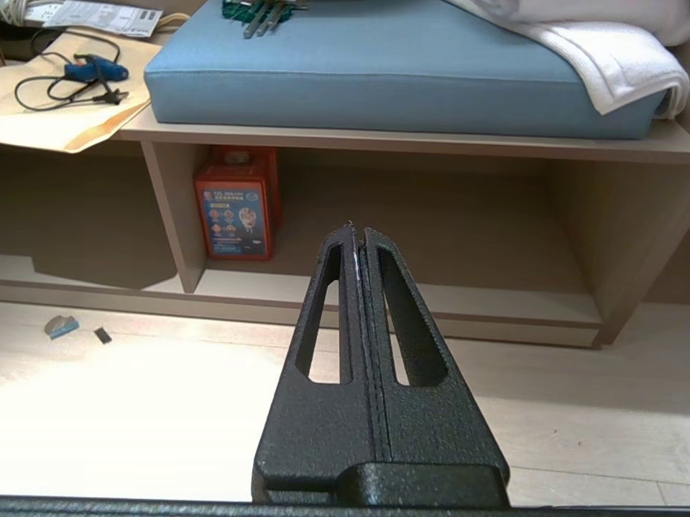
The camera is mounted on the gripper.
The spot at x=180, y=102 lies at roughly 25.8 in from the camera.
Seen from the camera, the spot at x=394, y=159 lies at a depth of 48.1 in.
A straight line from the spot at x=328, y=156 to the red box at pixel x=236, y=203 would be 16.1 in long.
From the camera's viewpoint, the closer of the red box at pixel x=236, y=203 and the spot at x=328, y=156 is the red box at pixel x=236, y=203.
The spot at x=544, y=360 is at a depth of 35.5 in.
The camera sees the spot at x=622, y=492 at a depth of 28.6 in.
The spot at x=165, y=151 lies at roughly 28.8 in from the camera.
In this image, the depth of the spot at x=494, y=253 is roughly 39.6 in.
